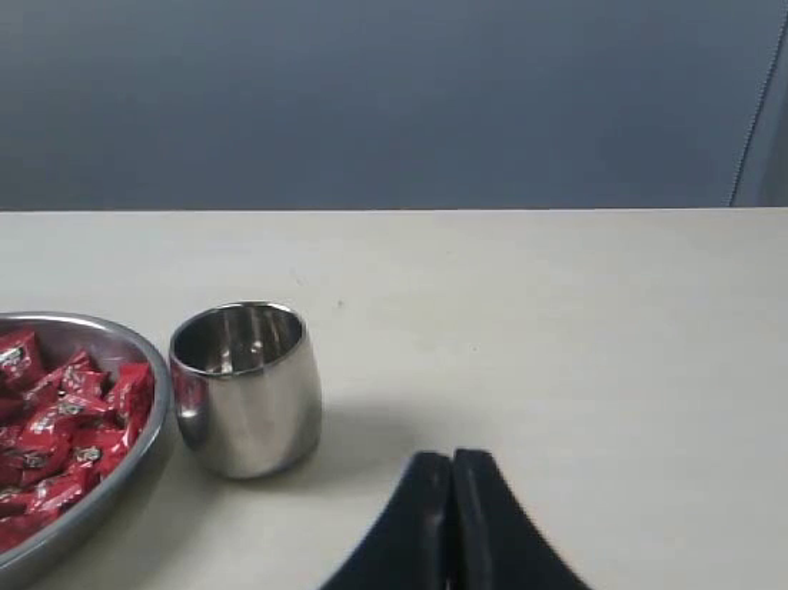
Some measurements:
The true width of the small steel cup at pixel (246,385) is 6.9 centimetres.
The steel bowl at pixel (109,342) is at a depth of 43.3 centimetres.
